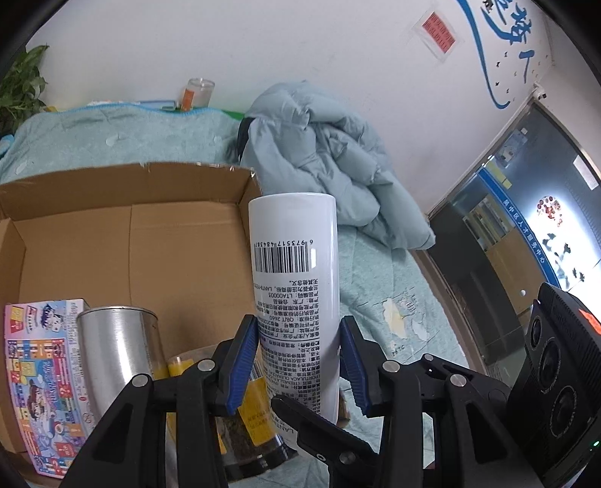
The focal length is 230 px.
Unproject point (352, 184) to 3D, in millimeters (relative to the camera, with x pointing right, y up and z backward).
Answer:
(120, 139, -519)

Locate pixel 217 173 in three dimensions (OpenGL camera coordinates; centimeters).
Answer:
(-13.6, 11.8, -35.8)

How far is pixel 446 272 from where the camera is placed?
8.113 ft

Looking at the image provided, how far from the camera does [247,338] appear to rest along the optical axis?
0.094 m

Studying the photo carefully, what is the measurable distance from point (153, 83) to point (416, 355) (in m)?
1.131

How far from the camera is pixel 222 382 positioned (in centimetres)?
6.7

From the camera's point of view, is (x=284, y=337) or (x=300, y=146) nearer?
(x=284, y=337)

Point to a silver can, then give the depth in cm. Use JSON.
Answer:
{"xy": [118, 353], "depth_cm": 13.7}

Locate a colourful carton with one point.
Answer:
[42,369]

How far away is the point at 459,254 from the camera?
2.330 metres

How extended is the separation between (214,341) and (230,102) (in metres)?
0.871

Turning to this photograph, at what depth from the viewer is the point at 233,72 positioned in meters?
0.672

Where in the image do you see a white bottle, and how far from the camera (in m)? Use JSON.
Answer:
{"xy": [295, 270], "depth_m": 0.099}

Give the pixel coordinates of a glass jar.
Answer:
(199, 91)

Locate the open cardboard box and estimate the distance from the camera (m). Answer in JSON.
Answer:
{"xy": [167, 244], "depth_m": 0.318}

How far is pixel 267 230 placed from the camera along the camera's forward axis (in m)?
0.102

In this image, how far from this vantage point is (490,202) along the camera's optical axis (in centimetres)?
195.1

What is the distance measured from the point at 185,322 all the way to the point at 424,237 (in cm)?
54.3

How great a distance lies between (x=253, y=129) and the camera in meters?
0.460

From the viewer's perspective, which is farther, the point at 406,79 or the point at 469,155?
the point at 469,155

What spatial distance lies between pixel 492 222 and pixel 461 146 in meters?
0.986

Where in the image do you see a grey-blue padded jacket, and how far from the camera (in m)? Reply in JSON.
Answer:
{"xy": [330, 156], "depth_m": 0.493}

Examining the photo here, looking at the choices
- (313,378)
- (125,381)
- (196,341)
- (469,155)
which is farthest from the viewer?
(469,155)
